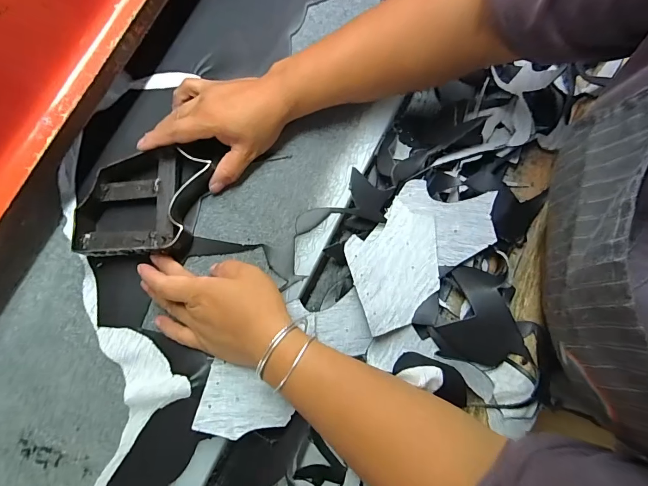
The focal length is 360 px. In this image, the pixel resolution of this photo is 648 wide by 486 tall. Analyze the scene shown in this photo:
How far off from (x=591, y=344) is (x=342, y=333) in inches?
8.55

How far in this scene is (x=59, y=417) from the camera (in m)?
0.351

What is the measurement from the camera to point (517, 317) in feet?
1.155

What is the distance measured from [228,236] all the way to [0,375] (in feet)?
0.845

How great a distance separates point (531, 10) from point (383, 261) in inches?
9.37

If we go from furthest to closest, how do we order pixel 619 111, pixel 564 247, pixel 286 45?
pixel 286 45
pixel 564 247
pixel 619 111

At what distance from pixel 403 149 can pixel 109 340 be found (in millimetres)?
376

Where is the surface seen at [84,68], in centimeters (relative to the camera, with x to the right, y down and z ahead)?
(-22.9, -16.7, 34.8)

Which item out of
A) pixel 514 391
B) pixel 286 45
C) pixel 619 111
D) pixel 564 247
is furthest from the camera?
pixel 286 45

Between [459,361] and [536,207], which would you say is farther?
[536,207]

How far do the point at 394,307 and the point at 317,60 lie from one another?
0.843 ft

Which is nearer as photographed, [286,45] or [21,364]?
[21,364]

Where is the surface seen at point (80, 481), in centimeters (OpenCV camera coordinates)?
(-22.7, 22.2, 34.0)

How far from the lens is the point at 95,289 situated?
37.1 cm

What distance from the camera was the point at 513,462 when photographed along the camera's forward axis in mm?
241

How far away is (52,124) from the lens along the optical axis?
0.337m

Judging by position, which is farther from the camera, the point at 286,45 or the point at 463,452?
the point at 286,45

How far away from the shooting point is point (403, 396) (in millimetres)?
298

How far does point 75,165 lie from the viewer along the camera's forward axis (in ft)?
1.314

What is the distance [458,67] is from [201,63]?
0.285m

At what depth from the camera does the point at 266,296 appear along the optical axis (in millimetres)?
320

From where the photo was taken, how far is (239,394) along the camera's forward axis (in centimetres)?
34.8

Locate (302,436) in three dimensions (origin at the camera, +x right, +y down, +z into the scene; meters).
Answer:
(-0.021, 0.186, 0.350)
